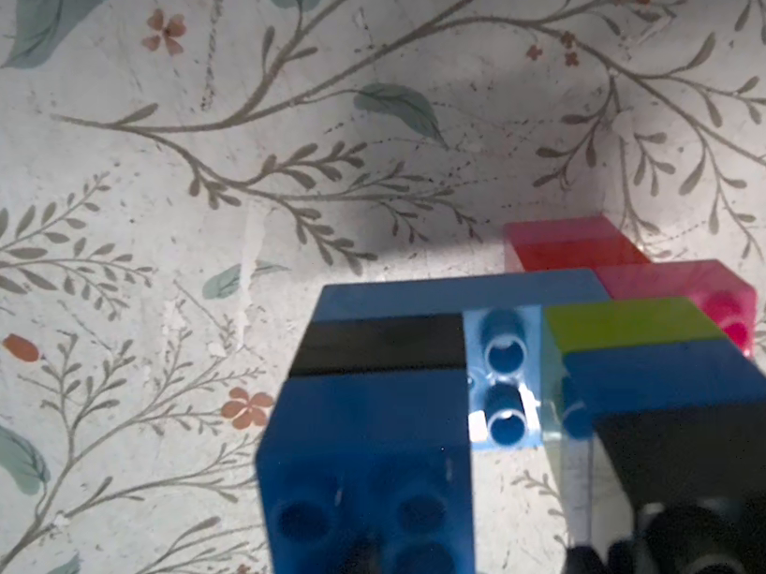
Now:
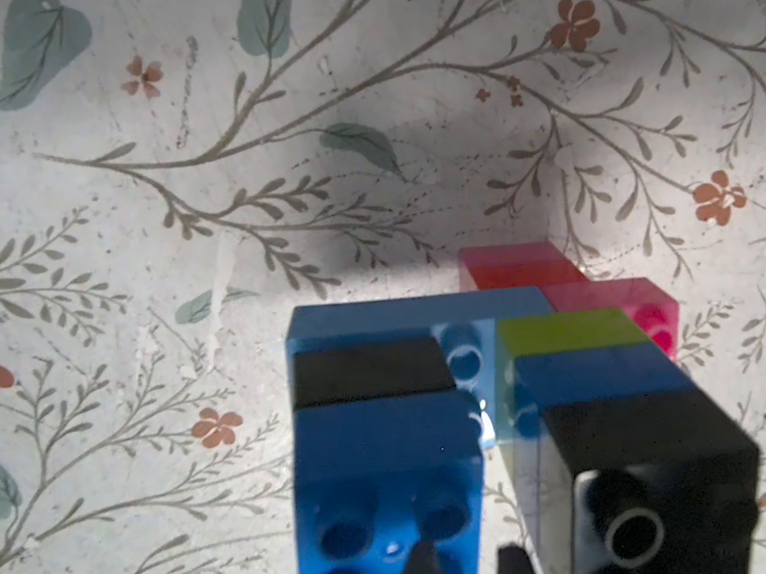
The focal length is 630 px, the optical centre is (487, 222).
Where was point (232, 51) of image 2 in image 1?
[260, 3]
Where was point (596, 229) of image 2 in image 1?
[657, 204]
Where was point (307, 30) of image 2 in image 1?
out of view
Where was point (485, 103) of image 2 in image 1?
[536, 61]
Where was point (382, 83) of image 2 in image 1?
[422, 39]
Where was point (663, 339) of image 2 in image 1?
[737, 332]
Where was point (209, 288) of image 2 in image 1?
[237, 262]
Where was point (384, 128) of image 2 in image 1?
[424, 89]
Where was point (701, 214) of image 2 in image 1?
out of view
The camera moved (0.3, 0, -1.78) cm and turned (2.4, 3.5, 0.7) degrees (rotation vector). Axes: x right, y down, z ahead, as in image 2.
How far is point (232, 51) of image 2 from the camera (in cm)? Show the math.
Same point in image 1: (260, 3)
Lens distortion: small, but non-square pixels can throw off triangulation
Estimated depth ≈ 17.8 cm
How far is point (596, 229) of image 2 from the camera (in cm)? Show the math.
Same point in image 1: (657, 204)
Lens distortion: small
Without the rotation = (657, 204) rotated by (-2.4, -3.5, -0.7) degrees = (616, 229)
Parallax in x = 616 - 596 = 20 px
Pixels from centre = 616 - 487 = 129 px
Depth = (focal length · move right - pixels from centre · move ahead) / parallax = (630 · 0.3 - 129 · (-1.78)) / 20 = (189 - (-229.62)) / 20 = 418.62 / 20 = 20.9 cm
